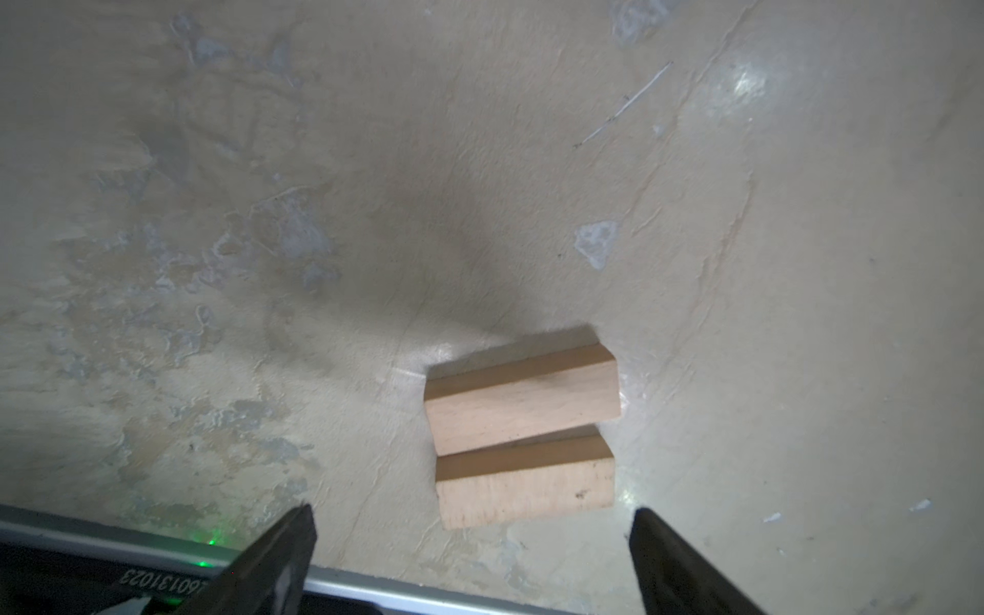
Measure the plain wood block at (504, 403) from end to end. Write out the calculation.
Actual span ≈ 7.5 cm
Opposite edges: (428, 420), (618, 378)
Apparent span = sqrt((618 - 428)^2 + (420 - 378)^2) = 195 px
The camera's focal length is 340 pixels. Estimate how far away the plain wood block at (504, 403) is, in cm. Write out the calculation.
Distance = focal length * actual span / apparent span = 340 * 7.5 / 195 = 13.1 cm
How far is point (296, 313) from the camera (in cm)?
13.4
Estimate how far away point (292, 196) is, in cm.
12.3
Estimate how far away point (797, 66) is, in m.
0.120
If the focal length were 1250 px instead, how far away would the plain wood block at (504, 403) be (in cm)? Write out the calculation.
Distance = focal length * actual span / apparent span = 1250 * 7.5 / 195 = 48.1 cm
